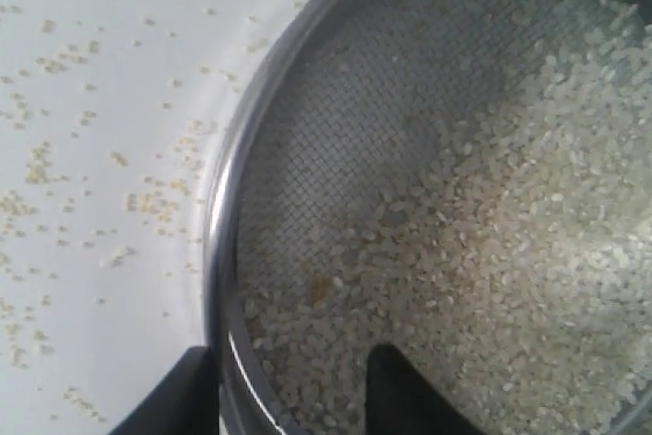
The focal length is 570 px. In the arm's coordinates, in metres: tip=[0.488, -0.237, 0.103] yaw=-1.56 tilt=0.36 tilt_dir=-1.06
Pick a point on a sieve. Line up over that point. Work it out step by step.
Sieve: at (379, 58)
Spot straight below the gripper: (228, 304)
Error right in the image ~ 0.049 m
Error up in the image ~ 0.074 m
Image right, in the arm's axes = (cos(yaw), sin(yaw)) = (cos(-1.56), sin(-1.56)) = (0.011, -1.000)
Image up, in the arm's axes = (-sin(yaw), cos(yaw)) = (1.000, 0.011)
Move = error right * image right + error up * image up = 0.049 * (0.011, -1.000) + 0.074 * (1.000, 0.011) = (0.075, -0.048) m
Goal = tip + move = (0.488, -0.237) + (0.075, -0.048) = (0.563, -0.285) m
Distance to move = sqrt(0.075**2 + (-0.048)**2) = 0.089 m
Lined up before the move (within 0.02 m)? 0.089 >= 0.02, so no
